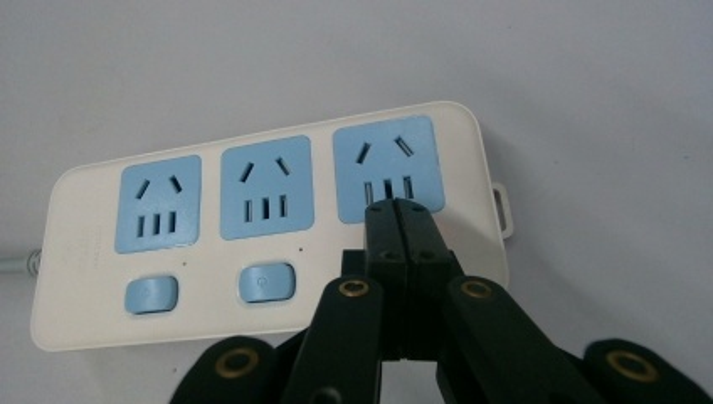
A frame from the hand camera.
Check whether the distance from the camera to the strip at x=253, y=228 exceeds 8 in. (yes/no)
Answer: no
distance camera the spot at pixel x=700, y=248
Report lengths in inches.
Answer: 4.8 in, roughly.
How far is the strip at x=253, y=228 to the spot at pixel x=691, y=352 in inches?
Answer: roughly 5.8 in
does the camera sit more than 4 in from the spot at pixel x=586, y=111
(yes/no)
Answer: yes
Tell me how far into the scene the spot at pixel x=305, y=180 sits, measured from the camera. Report lengths in inches.
Answer: About 4.9 in.
Tell me which of the spot at pixel x=348, y=29 and the spot at pixel x=226, y=307 sits nearer to the lens.
Answer: The spot at pixel x=226, y=307, by the look of it.
the depth at the spot at pixel x=681, y=217 in inches?
Answer: That's 5.0 in.
